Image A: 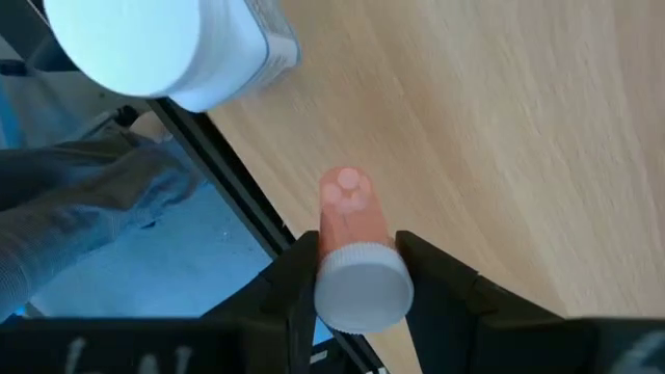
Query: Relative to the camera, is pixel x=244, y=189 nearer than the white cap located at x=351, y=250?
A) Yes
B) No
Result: B)
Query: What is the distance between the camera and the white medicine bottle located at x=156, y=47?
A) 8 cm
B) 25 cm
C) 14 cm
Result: A)
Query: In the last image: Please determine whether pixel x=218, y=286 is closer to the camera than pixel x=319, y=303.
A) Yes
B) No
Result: B)
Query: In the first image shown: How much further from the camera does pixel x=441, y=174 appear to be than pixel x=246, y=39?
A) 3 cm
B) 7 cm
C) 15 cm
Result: B)
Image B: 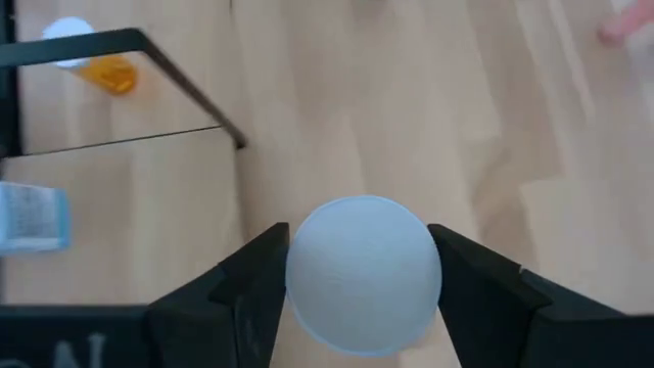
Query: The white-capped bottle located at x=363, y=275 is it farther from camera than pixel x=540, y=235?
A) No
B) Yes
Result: A)
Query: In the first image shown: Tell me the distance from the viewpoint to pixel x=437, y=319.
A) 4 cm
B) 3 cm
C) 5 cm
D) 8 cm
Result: D)
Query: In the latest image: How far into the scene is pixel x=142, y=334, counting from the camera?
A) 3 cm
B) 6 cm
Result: A)
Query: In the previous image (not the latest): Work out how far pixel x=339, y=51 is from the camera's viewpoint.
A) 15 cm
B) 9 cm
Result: A)
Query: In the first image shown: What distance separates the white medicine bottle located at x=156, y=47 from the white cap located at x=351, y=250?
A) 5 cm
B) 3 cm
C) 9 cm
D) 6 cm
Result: D)
